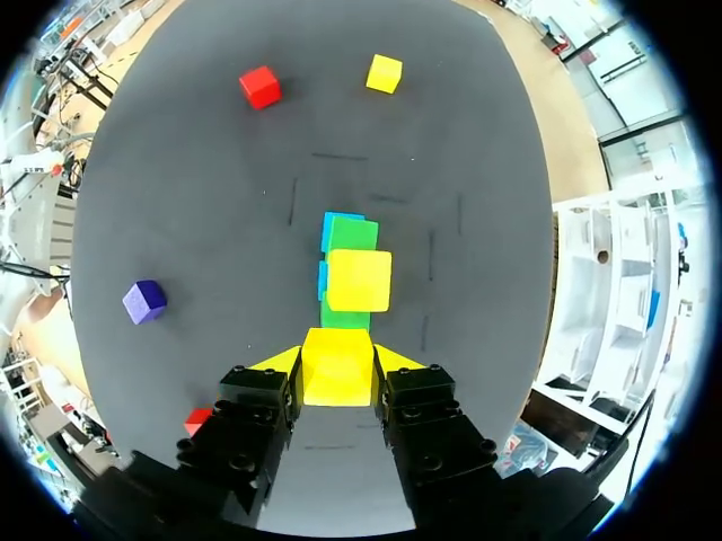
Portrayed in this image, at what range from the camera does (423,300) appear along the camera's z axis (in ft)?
0.681

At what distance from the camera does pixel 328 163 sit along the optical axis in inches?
7.81

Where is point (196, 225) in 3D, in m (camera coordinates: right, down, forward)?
(-0.137, -0.034, 0.186)

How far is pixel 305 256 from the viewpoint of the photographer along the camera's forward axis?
197 mm

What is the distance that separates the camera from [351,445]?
204mm

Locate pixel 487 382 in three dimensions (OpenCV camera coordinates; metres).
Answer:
(0.166, 0.141, 0.219)

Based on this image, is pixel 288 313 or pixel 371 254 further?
pixel 288 313

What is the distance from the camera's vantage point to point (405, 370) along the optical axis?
0.080m

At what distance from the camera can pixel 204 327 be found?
0.614 ft

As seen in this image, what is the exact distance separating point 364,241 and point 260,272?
100 mm

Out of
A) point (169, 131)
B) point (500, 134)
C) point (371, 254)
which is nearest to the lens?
point (371, 254)

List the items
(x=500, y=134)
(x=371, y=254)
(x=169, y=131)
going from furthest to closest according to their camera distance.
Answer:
(x=500, y=134), (x=169, y=131), (x=371, y=254)

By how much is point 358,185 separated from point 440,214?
81 mm

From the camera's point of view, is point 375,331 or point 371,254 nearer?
point 371,254

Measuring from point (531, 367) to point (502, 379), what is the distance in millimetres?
60

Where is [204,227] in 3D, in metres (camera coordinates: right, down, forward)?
(-0.128, -0.033, 0.186)

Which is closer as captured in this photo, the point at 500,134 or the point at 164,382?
the point at 164,382

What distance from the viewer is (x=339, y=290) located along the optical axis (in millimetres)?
112

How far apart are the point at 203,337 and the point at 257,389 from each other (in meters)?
0.163

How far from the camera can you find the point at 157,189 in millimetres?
179

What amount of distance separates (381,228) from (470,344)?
152 mm

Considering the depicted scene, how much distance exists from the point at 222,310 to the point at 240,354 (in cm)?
4.3

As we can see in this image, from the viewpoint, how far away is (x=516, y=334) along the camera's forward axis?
0.725 ft
